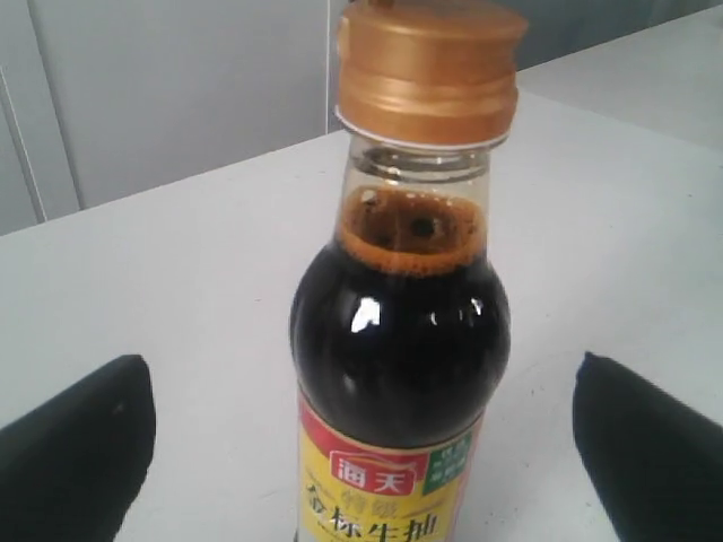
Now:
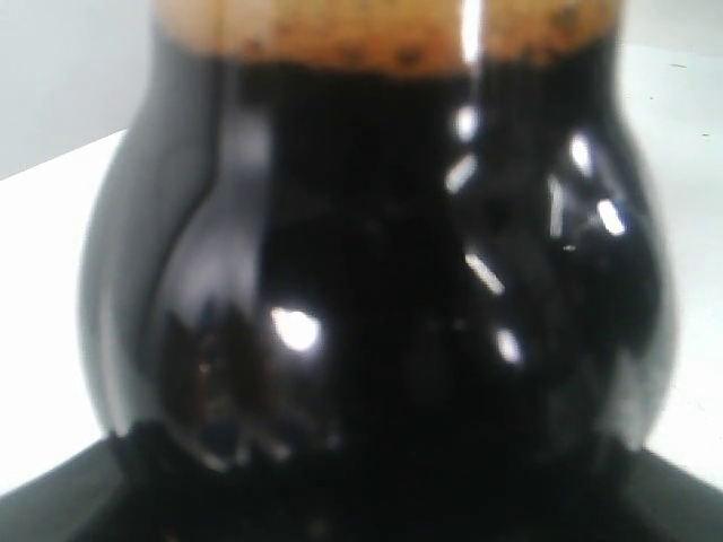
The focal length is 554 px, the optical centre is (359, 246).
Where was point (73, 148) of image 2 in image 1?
[211, 170]
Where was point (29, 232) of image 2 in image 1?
[178, 231]
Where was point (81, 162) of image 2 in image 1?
[216, 182]
